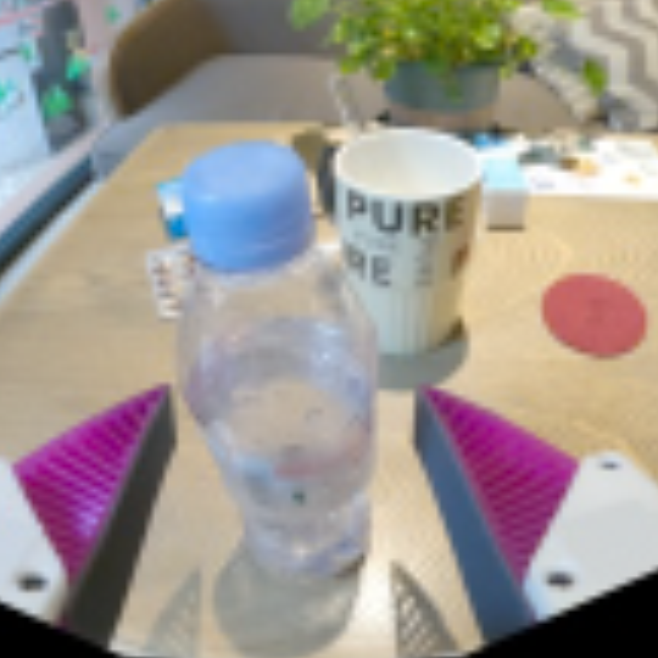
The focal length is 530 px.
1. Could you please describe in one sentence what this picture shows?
A gripper with purple-sided fingers is positioned around a clear bottle on a wooden table, with a printed white cup, a red disc and a leafy potted plant beyond it.
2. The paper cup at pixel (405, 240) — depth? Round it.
That's 29 centimetres.
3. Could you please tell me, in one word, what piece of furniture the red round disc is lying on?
Table
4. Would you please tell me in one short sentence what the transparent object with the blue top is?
It is a clear plastic bottle with a blue cap.
